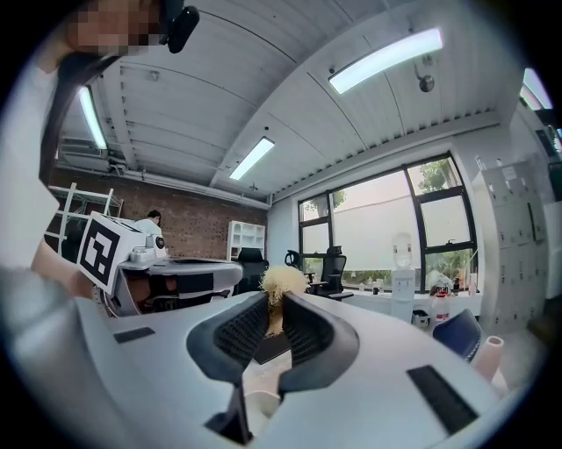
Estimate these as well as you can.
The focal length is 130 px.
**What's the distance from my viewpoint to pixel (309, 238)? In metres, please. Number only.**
3.27

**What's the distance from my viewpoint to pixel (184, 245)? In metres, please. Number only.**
2.58

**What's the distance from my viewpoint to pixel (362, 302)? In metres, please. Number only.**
1.76

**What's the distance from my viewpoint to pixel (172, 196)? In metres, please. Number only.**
2.52

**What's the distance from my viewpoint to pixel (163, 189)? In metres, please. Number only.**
2.40

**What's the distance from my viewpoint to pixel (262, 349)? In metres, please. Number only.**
0.27

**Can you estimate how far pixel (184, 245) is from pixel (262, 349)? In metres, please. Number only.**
3.06

